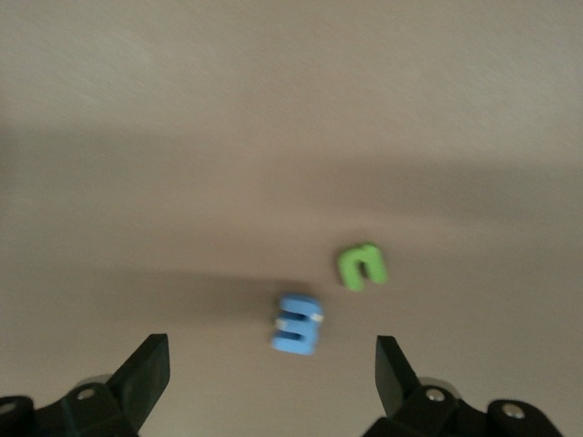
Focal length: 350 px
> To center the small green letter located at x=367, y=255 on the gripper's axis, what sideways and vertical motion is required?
You'd go 52 millimeters to the right and 40 millimeters up.
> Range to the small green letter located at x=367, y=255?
I'd say 201 millimeters.
